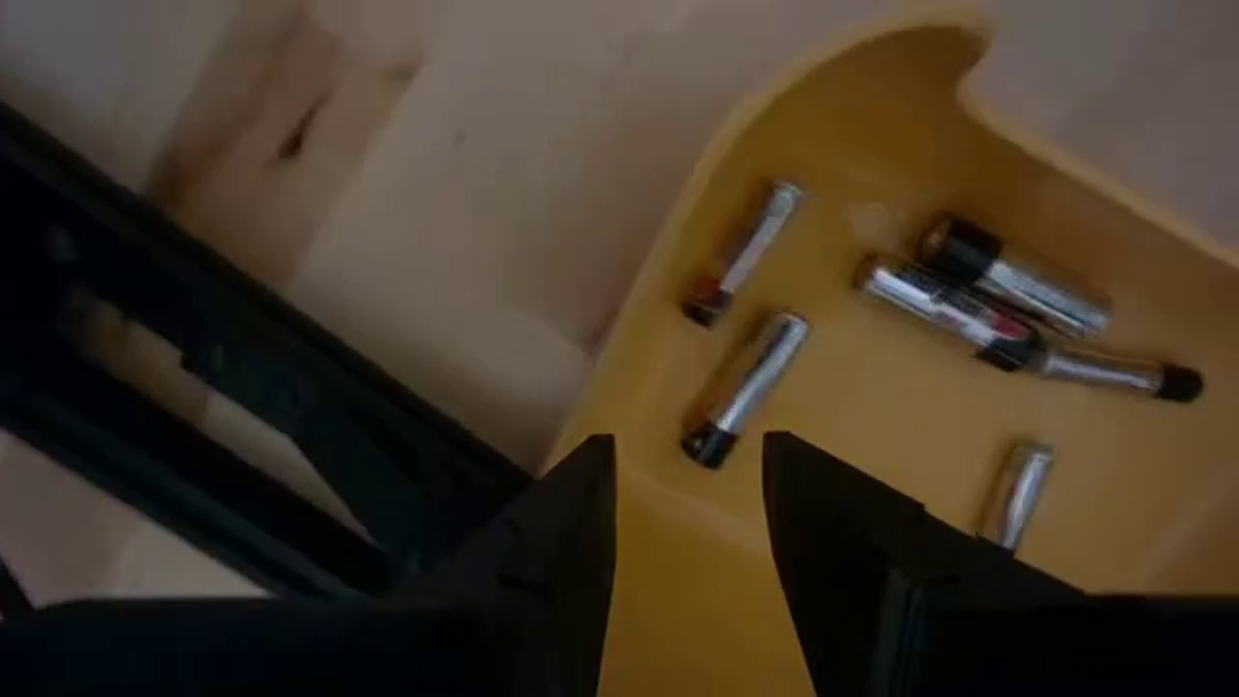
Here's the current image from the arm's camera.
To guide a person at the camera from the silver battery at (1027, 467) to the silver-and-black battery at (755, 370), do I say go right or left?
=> Left
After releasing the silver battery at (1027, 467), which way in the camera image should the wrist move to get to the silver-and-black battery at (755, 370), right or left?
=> Left
